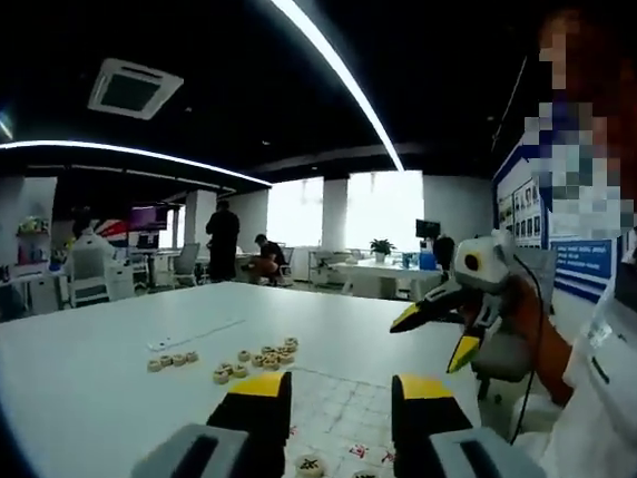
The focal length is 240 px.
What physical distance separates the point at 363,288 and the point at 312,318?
2.469 m

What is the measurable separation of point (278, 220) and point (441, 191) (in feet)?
12.568

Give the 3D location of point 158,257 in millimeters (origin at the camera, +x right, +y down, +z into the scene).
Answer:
(-3531, 292, 4308)

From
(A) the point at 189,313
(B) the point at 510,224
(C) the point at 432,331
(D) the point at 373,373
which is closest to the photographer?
(D) the point at 373,373

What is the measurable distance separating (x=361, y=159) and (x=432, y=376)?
15.604 feet

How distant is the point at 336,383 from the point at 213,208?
6726mm

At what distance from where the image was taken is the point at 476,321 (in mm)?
223

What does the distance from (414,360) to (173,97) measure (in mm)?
3353

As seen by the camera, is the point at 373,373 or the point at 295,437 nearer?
the point at 295,437

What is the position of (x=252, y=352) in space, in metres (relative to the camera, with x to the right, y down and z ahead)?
(-0.137, 0.223, 0.419)

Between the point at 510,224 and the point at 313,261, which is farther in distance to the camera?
the point at 313,261

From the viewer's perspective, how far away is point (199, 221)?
5.827 metres

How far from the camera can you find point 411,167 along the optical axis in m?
4.495

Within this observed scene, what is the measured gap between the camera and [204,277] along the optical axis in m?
3.828

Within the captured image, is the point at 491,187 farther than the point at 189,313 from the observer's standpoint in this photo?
Yes

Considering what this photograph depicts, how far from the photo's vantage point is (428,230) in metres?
4.126

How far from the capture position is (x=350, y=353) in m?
0.424

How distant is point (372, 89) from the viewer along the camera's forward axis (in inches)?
93.52

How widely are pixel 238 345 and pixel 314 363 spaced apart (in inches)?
6.91

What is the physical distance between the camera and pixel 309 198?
554.1cm

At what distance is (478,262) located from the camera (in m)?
0.250

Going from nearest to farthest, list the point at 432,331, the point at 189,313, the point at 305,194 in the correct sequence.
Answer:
the point at 432,331, the point at 189,313, the point at 305,194

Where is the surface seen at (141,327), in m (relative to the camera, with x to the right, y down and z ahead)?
(-0.488, 0.216, 0.474)
